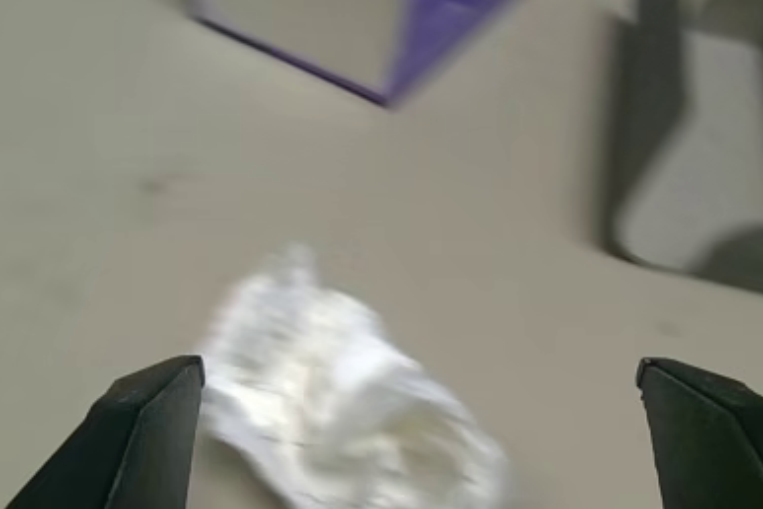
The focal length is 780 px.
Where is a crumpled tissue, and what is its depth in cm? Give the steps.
Pixel: (357, 425)
Edges: (281, 497), (411, 360)
Span in the image = √((411 − 281)² + (497 − 360)²) = 189 px
Real span ≈ 4.3 cm
Distance from the camera = focal length × real span ÷ span in the image = 780 × 4.3 ÷ 189 = 17.7 cm
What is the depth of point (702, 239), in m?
0.233
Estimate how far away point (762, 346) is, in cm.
22.5
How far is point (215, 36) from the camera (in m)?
0.305
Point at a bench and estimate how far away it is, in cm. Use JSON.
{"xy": [34, 121], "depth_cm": 26.6}
